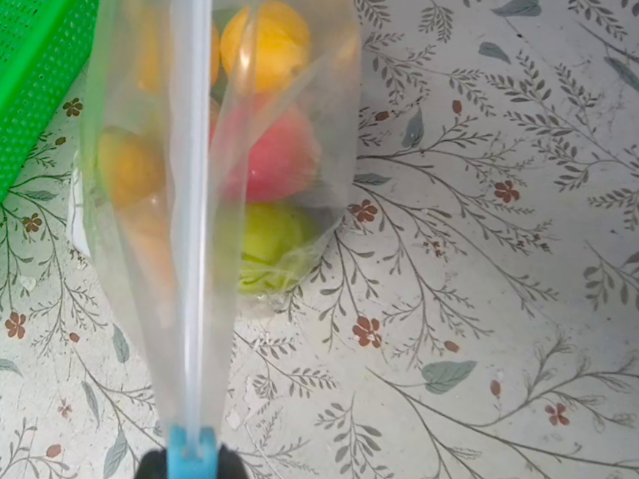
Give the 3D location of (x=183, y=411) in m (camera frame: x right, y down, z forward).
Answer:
(-0.024, 0.028, 0.084)

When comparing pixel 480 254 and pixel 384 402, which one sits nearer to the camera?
pixel 384 402

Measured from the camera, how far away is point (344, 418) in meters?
0.33

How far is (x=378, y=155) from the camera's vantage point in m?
0.37

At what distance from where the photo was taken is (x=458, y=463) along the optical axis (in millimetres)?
328

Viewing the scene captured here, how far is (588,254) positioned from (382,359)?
0.14 m

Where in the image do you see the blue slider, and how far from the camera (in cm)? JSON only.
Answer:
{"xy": [191, 475], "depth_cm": 8.2}

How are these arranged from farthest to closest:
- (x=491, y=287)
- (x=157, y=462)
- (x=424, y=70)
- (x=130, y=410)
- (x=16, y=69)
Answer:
1. (x=424, y=70)
2. (x=491, y=287)
3. (x=130, y=410)
4. (x=16, y=69)
5. (x=157, y=462)

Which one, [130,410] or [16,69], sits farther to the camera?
[130,410]

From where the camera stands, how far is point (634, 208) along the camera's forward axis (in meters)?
0.37

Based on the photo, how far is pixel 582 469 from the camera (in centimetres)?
33.2

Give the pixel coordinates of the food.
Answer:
(265, 44)

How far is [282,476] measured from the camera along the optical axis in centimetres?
32.1

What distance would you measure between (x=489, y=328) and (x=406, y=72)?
175 mm

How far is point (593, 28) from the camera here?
39.3 cm

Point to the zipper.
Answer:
(198, 75)

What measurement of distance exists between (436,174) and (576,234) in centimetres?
8.8

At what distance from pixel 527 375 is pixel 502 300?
42mm

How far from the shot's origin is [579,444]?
1.097 ft

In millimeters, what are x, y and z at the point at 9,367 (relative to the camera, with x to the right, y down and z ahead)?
(-223, 88, 323)
